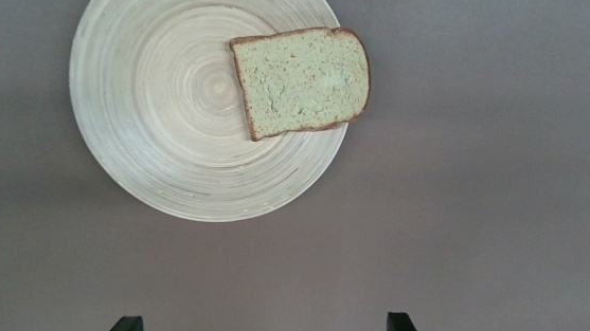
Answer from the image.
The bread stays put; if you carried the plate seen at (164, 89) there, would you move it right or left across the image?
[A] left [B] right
[B]
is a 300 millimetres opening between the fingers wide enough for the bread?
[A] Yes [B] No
[A]
